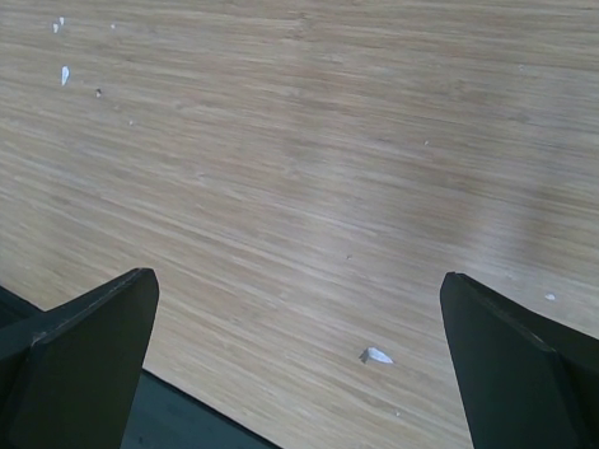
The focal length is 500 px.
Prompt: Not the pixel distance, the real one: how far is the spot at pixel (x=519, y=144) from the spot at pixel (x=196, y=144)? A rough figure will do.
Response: Close to 21 centimetres.

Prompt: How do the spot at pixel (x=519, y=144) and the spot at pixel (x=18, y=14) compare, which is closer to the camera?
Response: The spot at pixel (x=519, y=144) is nearer.

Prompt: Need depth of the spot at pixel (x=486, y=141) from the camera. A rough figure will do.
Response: Roughly 26 centimetres.

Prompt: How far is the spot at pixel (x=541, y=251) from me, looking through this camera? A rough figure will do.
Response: Maybe 25 centimetres.

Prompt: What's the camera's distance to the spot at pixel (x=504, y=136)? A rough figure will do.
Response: The depth is 25 centimetres.

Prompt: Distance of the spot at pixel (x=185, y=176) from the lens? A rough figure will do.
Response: Close to 37 centimetres.

